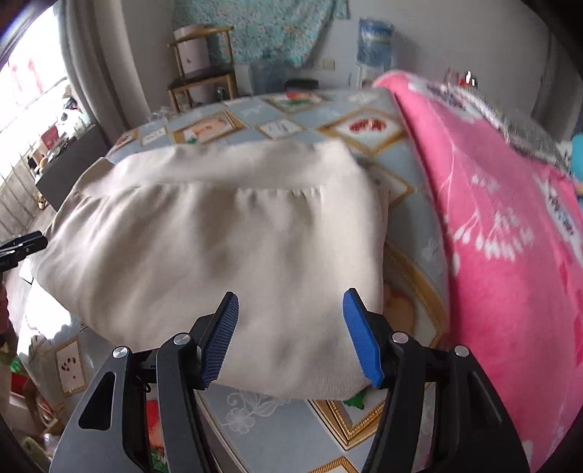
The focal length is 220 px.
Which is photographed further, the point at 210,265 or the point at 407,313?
the point at 210,265

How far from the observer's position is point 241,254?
18.2 cm

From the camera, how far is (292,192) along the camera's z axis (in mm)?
217

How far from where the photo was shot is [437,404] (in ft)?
0.164

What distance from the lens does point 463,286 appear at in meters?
0.168

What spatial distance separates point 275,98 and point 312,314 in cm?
48.2

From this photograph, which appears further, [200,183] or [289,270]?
[200,183]

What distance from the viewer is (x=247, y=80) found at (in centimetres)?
147.7

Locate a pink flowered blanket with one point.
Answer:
(492,218)

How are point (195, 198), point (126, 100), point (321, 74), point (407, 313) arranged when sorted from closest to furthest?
point (407, 313)
point (195, 198)
point (126, 100)
point (321, 74)

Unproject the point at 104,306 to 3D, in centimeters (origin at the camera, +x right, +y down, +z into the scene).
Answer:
(-16.3, 5.8, 14.3)

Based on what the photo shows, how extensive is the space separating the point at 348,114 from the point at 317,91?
17.1cm

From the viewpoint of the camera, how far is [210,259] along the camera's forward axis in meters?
0.180

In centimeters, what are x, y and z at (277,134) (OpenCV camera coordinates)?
(-1.9, -17.5, 33.9)

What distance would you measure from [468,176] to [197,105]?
185.5cm

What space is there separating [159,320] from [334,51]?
1.933 metres

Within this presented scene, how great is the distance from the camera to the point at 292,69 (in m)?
1.399

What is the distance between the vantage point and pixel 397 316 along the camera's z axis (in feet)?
0.489
